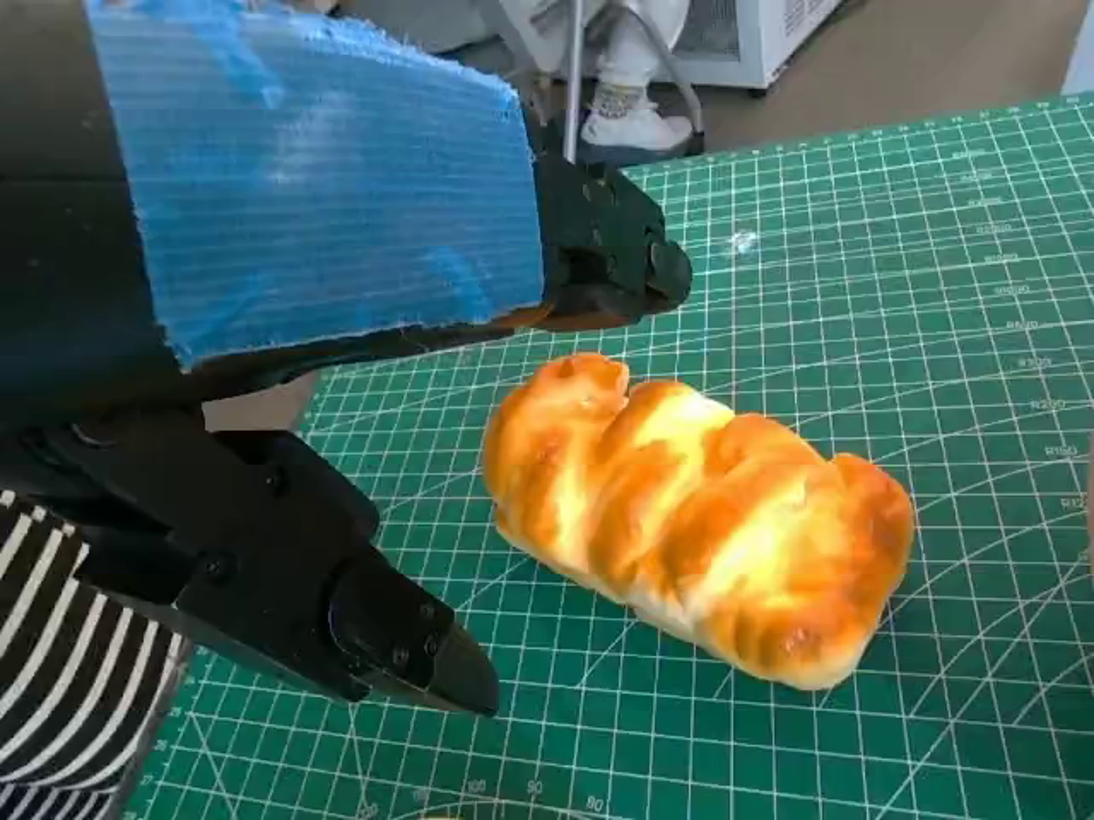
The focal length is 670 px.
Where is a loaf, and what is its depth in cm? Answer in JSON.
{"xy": [761, 550], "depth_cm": 15.4}
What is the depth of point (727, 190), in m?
0.29
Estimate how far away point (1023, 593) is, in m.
0.17
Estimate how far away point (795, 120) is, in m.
1.29
